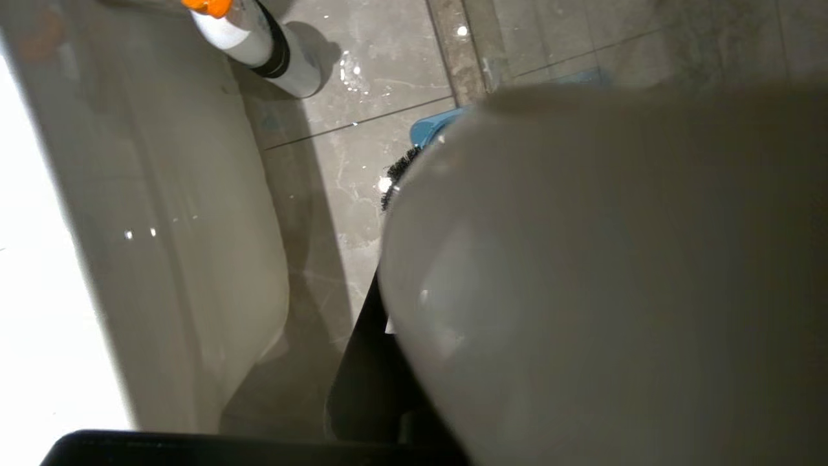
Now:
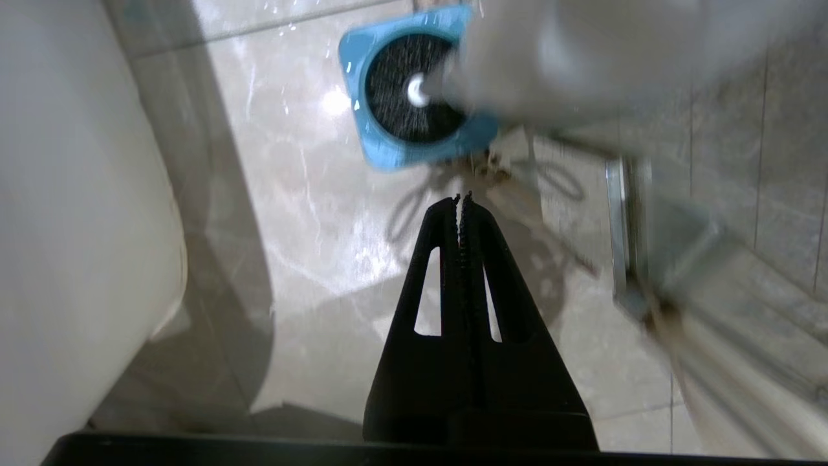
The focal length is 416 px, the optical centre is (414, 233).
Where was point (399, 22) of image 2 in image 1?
[446, 114]
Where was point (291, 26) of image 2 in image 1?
[370, 122]
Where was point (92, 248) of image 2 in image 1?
[240, 274]
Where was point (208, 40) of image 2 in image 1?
[313, 135]
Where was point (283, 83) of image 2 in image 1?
[363, 161]
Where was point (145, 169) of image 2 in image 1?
[268, 225]
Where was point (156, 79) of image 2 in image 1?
[277, 164]
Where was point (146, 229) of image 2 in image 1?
[267, 267]
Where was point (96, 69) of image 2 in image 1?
[244, 159]
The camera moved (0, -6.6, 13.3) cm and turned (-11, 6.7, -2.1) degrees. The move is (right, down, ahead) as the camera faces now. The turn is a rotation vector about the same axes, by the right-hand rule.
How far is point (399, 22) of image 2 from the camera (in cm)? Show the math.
Match in image 1: (446, 114)
Lens distortion: small
Without the rotation = (446, 114) rotated by (11, -6.7, 2.1) degrees = (404, 22)
Parallax in x = 404 - 399 = 5 px, too small to triangulate
Estimated depth ≈ 26.8 cm
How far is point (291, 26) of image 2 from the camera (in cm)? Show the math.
Match in image 1: (370, 122)
Lens distortion: small
Without the rotation = (370, 122) rotated by (11, -6.7, 2.1) degrees = (321, 25)
Parallax in x = 321 - 291 = 30 px
Pixels from centre = 321 - 414 = -93 px
Depth = (focal length × move right - pixels from centre × move ahead) / parallax = (416 × 0 - (-93) × 13.3) / 30 = (0 - (-1236.9)) / 30 = 1236.9 / 30 = 41.2 cm
